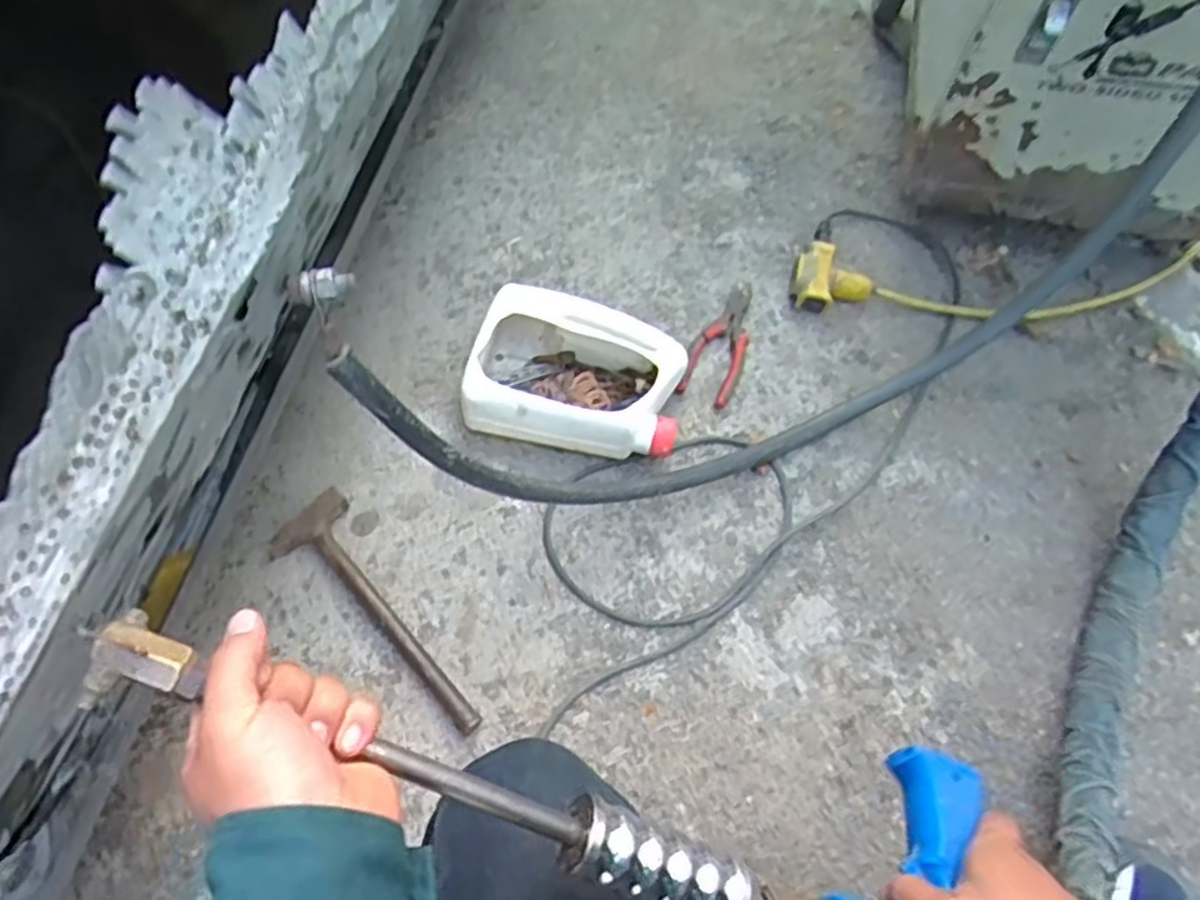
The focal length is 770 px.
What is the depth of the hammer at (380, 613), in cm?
77.4
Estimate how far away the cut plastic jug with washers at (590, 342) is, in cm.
85.6
